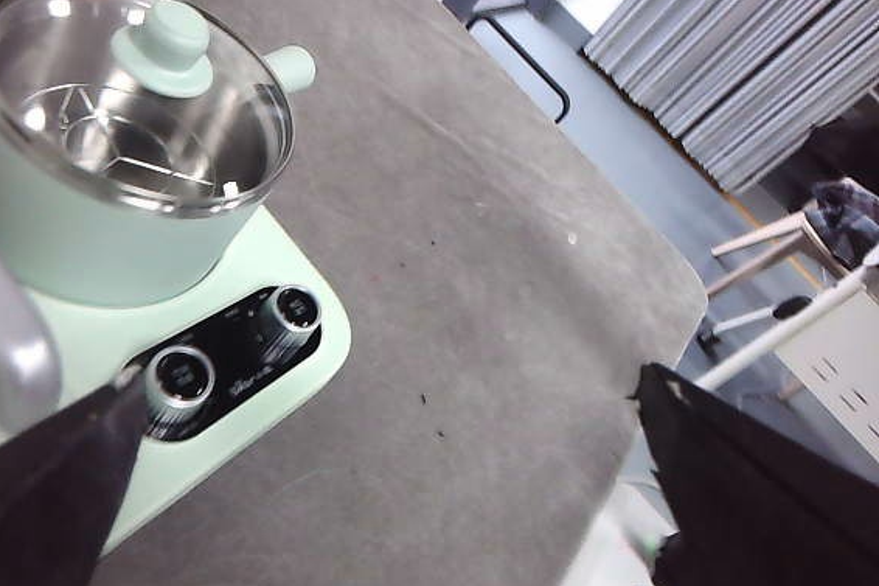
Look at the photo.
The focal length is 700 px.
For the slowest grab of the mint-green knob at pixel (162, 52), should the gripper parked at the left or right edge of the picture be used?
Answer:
right
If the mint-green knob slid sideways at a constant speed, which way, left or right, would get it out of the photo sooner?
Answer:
left
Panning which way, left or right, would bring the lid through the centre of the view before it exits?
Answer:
left
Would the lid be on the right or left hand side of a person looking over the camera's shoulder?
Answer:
left
